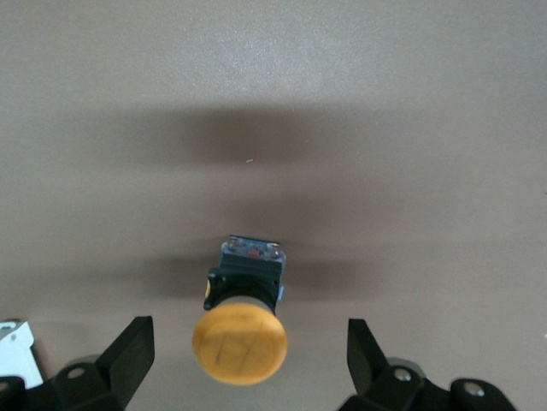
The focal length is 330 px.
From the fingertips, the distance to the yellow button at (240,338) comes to 0.035 m.
